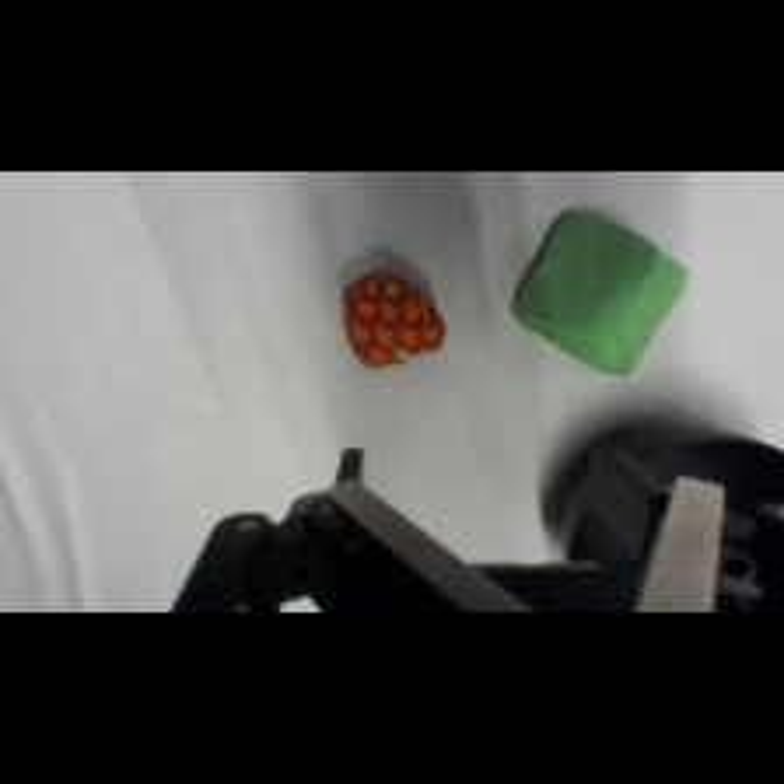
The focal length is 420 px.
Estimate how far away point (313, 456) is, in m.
0.35
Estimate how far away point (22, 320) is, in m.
0.31
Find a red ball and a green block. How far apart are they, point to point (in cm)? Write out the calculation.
Red ball: pixel (393, 320), depth: about 25.6 cm
Green block: pixel (600, 292), depth: about 26.3 cm
Difference across the image: about 13.0 cm
Depth difference = 26.3 - 25.6 = 0.7 cm
Distance = sqrt(difference across the image^2 + depth difference^2) = sqrt(13.0^2 + 0.7^2) = 13.0 cm
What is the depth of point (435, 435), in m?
0.34
